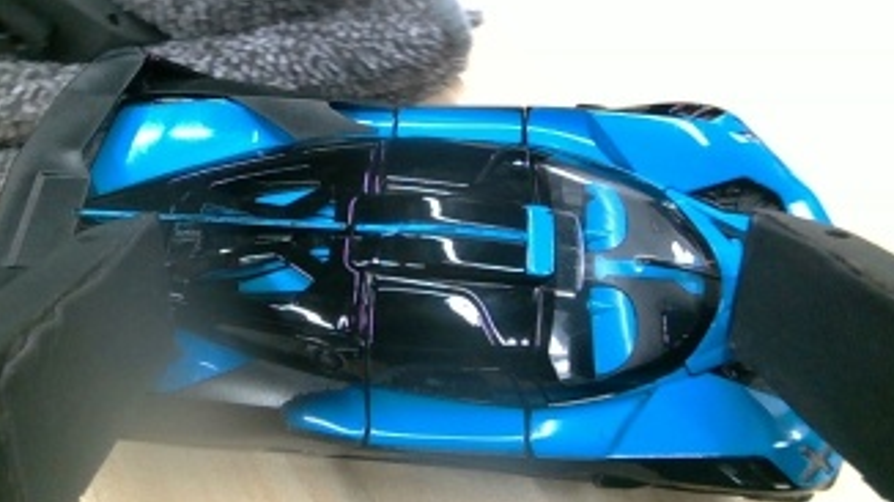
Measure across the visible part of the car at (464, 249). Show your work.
Actual size ≈ 6.2 cm
Edges: (454, 462), (472, 109)
Size in the image = sqrt((472 - 454)^2 + (462 - 109)^2) = 353 px
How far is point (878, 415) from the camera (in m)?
0.06
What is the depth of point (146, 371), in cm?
7.5
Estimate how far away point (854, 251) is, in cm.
7.0
